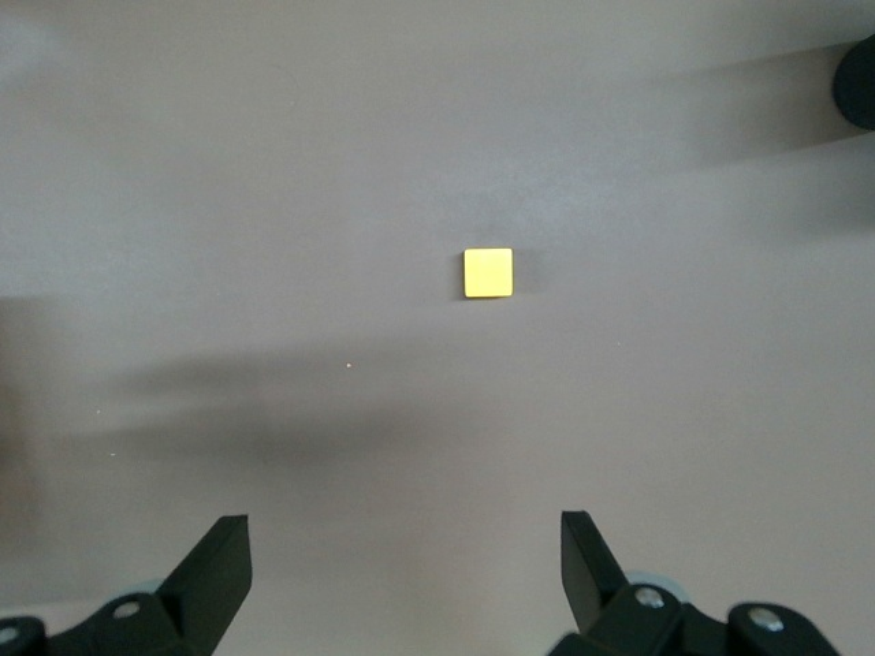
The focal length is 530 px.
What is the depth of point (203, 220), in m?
0.601
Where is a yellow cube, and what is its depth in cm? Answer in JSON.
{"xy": [487, 265], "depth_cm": 55.8}
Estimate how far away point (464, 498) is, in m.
0.636
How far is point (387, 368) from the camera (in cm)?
61.7
